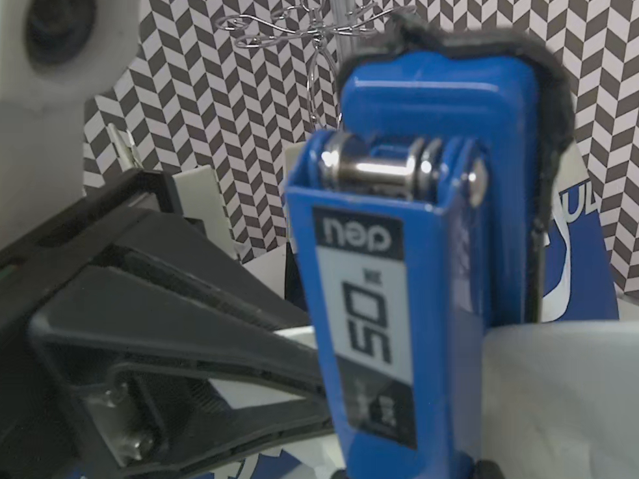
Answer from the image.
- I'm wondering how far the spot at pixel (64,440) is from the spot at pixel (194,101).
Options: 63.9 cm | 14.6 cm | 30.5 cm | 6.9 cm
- 63.9 cm
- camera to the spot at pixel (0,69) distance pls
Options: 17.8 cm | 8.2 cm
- 8.2 cm
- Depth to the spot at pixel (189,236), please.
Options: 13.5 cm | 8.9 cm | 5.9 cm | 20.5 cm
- 13.5 cm
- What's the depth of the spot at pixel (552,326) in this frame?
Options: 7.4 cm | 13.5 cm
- 7.4 cm
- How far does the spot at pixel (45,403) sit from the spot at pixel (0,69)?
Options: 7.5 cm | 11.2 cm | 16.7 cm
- 7.5 cm
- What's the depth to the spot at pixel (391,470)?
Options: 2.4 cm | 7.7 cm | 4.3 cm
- 7.7 cm
